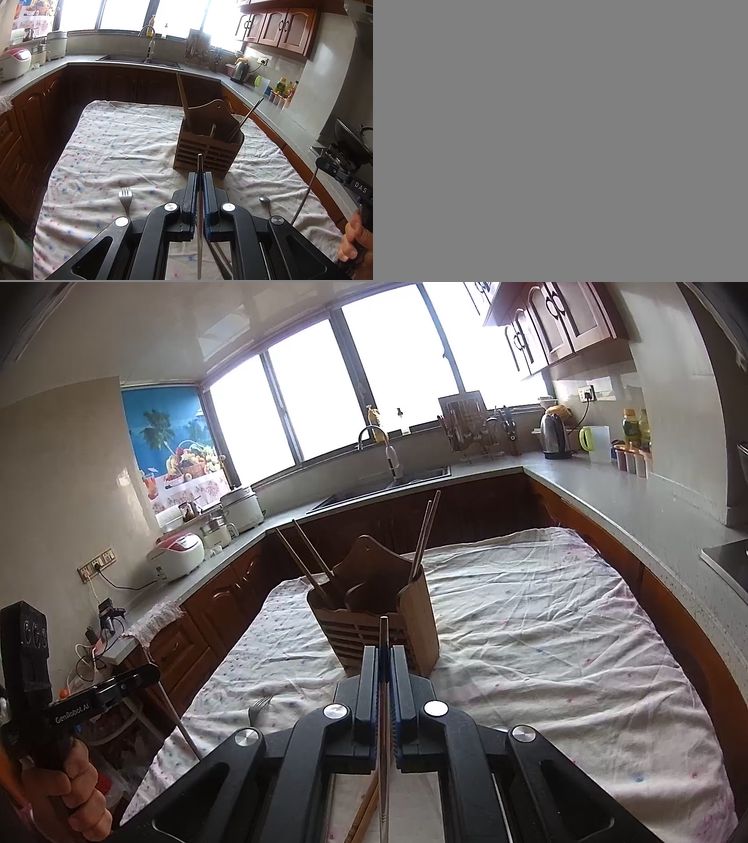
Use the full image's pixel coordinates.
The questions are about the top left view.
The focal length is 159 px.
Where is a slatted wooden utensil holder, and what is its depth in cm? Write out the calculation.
Pixel: (209, 147)
Opposite edges: (180, 130), (242, 144)
Span in the image = sqrt((242 - 180)**2 + (144 - 130)**2) = 64 px
True span ~ 14.6 cm
Depth = focal length * true span / span in the image = 159 * 14.6 / 64 = 36.3 cm
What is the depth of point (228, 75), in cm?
176.7
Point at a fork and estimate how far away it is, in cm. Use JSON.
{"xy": [125, 198], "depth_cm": 27.7}
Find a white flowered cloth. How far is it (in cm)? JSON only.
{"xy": [108, 152], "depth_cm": 37.5}
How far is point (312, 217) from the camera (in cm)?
33.3
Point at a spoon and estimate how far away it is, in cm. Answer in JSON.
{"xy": [265, 200], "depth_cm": 37.5}
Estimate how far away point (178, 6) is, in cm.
146.6
